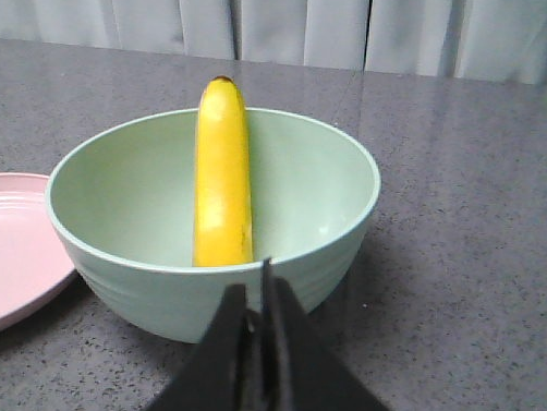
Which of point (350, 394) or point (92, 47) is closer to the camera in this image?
point (350, 394)

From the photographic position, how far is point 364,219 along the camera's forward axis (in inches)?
11.31

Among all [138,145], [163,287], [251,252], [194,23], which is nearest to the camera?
[163,287]

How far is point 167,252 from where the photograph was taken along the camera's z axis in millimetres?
393

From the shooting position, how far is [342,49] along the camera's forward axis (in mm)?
779

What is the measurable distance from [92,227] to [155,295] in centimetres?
11.0

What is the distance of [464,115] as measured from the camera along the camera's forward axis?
64.9 centimetres

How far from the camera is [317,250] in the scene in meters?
0.26

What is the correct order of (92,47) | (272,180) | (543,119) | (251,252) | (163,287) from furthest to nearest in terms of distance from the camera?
(92,47) > (543,119) > (272,180) > (251,252) > (163,287)

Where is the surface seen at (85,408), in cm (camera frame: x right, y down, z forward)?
(-10.4, 11.2, 30.1)

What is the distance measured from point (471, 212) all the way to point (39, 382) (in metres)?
0.36

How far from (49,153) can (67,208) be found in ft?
0.88

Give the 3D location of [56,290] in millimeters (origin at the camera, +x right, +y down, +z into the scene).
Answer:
(-143, 56, 351)

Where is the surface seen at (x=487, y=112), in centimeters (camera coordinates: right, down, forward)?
(25.6, -11.2, 65.5)

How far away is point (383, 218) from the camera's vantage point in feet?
1.51

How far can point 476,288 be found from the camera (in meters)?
0.39

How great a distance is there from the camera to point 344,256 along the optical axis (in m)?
0.29

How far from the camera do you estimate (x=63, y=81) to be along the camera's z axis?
742 mm

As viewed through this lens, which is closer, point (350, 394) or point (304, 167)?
point (350, 394)

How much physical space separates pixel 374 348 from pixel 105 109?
0.47 meters

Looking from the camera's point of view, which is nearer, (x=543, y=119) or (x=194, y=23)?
(x=543, y=119)

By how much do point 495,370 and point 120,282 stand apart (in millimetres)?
222

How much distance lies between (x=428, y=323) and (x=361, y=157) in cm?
11.6
